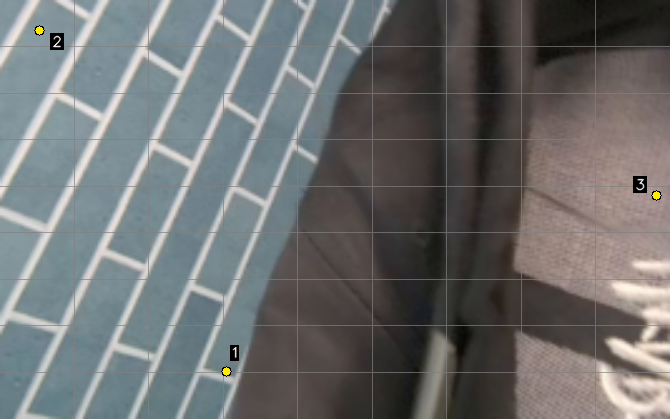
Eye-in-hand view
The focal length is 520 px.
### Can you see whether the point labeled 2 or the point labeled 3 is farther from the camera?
The point labeled 2.

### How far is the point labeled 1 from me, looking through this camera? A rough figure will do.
Around 508 millimetres.

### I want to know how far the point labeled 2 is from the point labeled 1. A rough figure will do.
Around 314 millimetres.

